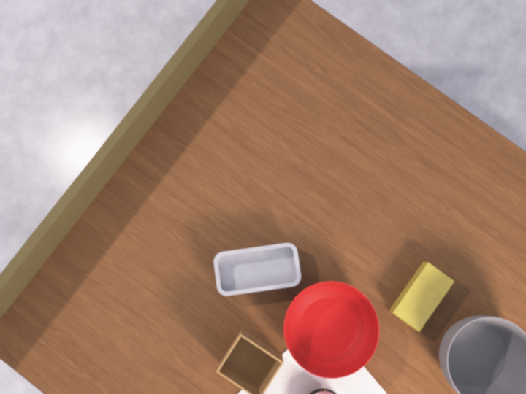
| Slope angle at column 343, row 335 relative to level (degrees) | 0° |
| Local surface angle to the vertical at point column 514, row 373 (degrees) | 15° |
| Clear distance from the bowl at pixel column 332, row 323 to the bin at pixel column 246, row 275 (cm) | 1.6 cm |
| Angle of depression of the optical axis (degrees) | 84° |
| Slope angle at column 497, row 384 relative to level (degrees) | 67° |
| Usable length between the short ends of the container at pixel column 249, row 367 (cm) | 9.2 cm |
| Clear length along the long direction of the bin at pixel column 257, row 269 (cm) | 15.5 cm |
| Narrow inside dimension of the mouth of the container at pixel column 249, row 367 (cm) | 7.9 cm |
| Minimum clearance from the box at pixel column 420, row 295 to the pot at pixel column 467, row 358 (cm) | 4.3 cm |
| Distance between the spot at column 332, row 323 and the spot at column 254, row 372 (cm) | 18.9 cm |
